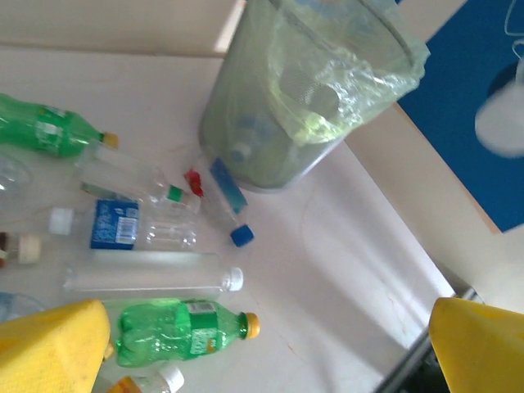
<question>how far r the fingers from the bin at (x=246, y=123)
Answer in centimetres. Leave out the unit.</question>
<answer>39.5</answer>
